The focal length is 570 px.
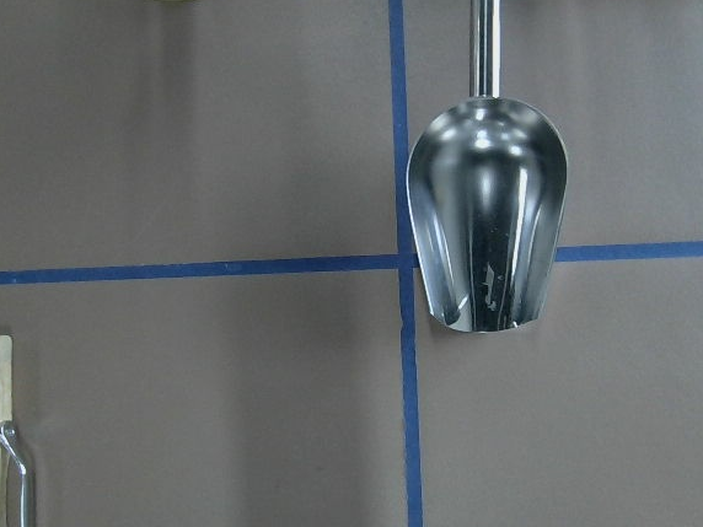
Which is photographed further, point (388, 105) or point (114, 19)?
point (114, 19)

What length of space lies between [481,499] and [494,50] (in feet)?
0.934

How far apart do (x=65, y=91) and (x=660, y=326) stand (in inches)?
17.81

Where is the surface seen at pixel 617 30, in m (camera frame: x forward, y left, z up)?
(0.382, -0.180, 0.158)

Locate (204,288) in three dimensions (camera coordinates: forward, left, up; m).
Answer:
(0.404, 0.104, -0.017)

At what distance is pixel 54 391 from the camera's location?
412mm

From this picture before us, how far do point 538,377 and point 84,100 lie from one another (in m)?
0.382

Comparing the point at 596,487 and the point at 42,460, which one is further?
the point at 42,460

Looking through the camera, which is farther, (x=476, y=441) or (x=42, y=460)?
(x=42, y=460)

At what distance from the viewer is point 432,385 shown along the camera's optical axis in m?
0.382

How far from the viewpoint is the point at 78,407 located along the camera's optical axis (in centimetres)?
40.9

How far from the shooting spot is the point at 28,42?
0.432 metres

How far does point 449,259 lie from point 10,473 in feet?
1.133

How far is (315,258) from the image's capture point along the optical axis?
396mm

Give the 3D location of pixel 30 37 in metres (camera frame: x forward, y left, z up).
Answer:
(0.433, 0.246, 0.173)

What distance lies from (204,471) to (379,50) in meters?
0.319

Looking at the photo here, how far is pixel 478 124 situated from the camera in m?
0.346

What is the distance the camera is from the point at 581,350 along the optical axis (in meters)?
0.372

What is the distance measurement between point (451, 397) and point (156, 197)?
0.252 metres

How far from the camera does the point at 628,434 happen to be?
1.201 ft

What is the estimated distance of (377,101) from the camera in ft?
1.308
